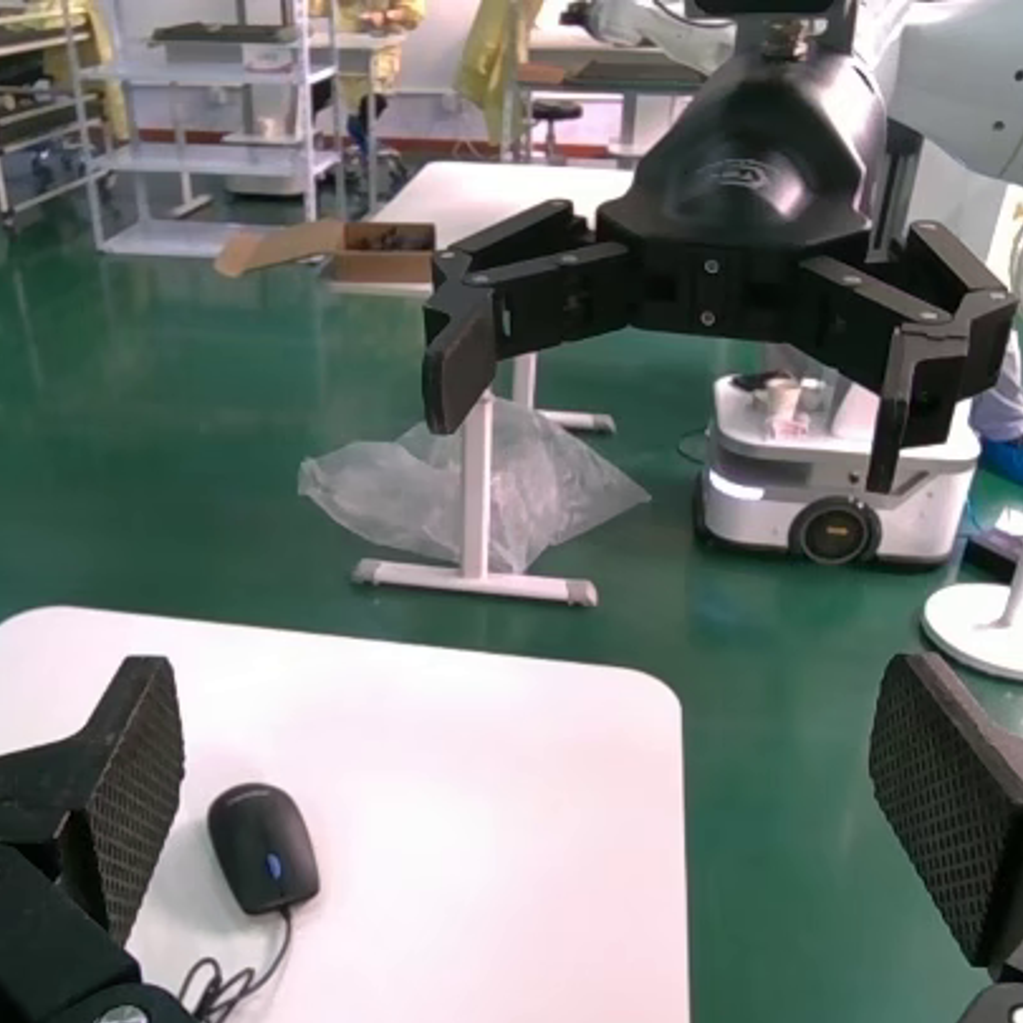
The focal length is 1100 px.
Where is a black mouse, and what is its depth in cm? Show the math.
Location: (258, 827)
Edges: (242, 787), (282, 907)
Size in pixels = sqrt((282 - 242)^2 + (907 - 787)^2) = 126 px
Physical size ≈ 7.6 cm
Depth = focal length * physical size / size in pixels = 1100 * 7.6 / 126 = 66.3 cm
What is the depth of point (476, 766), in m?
0.78
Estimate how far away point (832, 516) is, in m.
2.01
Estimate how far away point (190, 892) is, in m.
0.67
